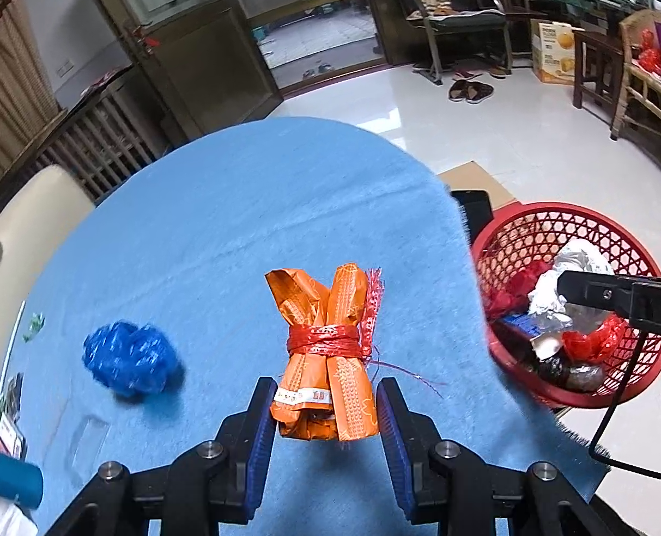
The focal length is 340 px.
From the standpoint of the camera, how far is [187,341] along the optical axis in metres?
0.29

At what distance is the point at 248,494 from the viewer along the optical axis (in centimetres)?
6.2

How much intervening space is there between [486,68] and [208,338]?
247.4cm

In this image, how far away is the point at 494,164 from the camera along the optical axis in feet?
4.05

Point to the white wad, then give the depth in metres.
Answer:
(547, 295), 0.154 metres

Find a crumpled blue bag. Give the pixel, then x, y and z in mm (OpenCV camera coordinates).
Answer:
[131, 356], at (-159, 67, 225)

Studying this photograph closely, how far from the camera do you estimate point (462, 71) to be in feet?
6.19

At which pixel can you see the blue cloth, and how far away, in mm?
(243, 211), 390 mm

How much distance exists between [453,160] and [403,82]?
103.1 centimetres

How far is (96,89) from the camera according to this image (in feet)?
4.52

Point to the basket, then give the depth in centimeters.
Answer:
[514,238], 34.6 centimeters

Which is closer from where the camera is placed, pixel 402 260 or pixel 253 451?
pixel 253 451

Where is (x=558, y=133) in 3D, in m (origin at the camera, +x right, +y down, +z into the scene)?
(1.100, -0.688, 1.255)

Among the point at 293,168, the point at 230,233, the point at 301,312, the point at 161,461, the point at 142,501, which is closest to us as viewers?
the point at 142,501

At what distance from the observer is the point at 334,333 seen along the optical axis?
0.12 m

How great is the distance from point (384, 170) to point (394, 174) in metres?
0.02

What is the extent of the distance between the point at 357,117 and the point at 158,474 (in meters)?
1.99

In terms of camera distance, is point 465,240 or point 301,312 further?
point 465,240

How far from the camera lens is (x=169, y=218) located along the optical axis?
0.45 metres

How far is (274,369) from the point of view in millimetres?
242

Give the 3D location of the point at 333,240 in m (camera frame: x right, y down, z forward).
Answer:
(0.003, -0.025, 0.310)
